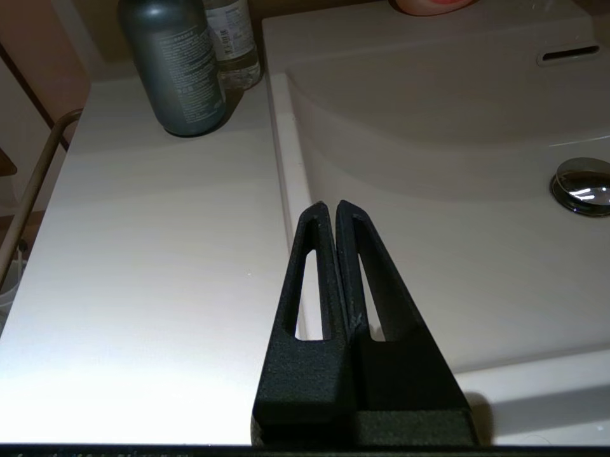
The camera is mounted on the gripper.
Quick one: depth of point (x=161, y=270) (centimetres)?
33.0 centimetres.
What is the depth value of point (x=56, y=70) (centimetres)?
52.1 centimetres.
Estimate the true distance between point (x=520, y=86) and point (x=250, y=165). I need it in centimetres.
30.6 centimetres.
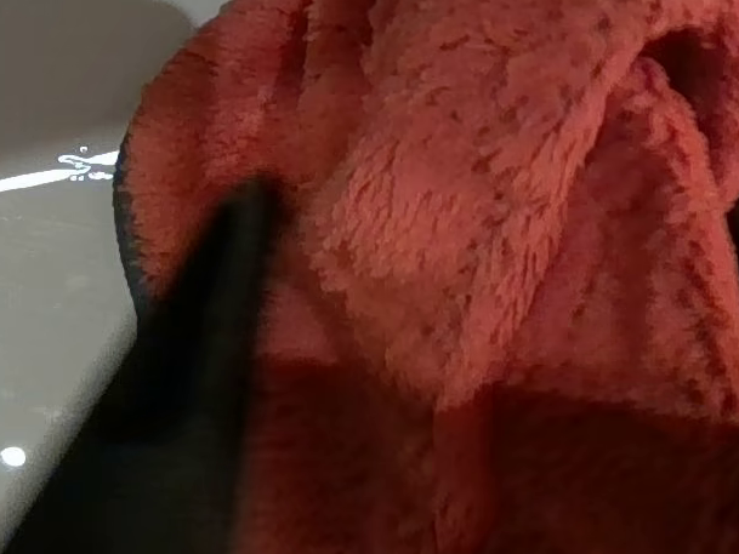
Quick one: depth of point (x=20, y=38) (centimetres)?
12.4 centimetres.
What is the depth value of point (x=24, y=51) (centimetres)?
12.4 centimetres.
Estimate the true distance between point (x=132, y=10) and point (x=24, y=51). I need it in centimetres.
1.8 centimetres.
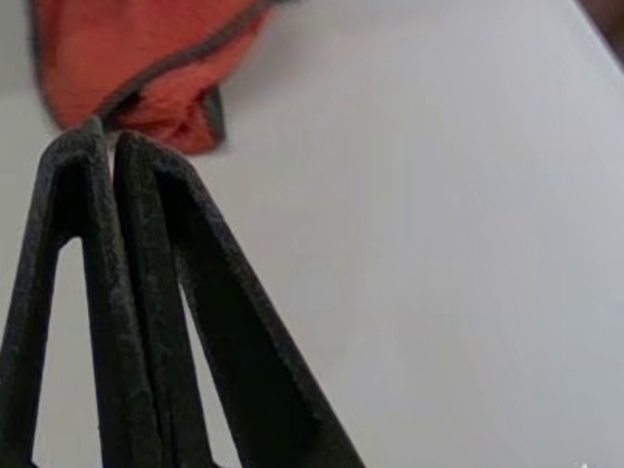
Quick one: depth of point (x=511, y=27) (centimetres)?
44.3 centimetres.
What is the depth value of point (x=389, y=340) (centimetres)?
36.5 centimetres.
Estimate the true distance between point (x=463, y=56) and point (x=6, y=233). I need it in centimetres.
20.1 centimetres.
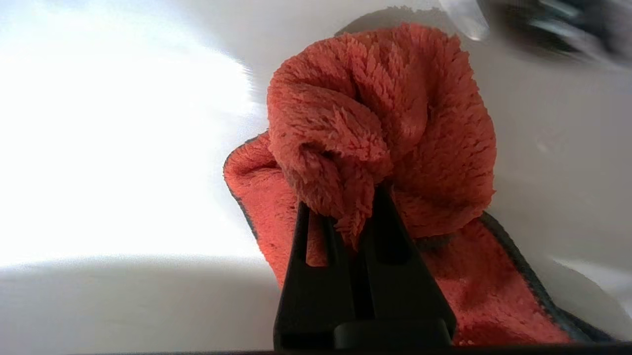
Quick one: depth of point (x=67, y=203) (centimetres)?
16.7 centimetres.
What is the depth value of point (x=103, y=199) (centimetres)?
16.5 centimetres.
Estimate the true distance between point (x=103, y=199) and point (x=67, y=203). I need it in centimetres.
2.1 centimetres.
